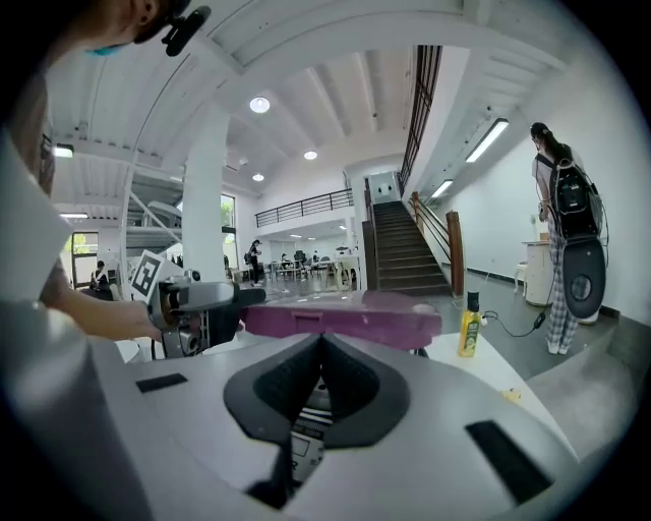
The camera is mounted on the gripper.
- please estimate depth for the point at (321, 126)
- About 5.29 m
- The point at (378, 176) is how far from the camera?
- About 7.24 m
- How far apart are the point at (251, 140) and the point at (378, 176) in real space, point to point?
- About 6.26 m
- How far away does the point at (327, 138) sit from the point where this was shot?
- About 6.07 m
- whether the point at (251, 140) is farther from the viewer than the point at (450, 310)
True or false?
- True
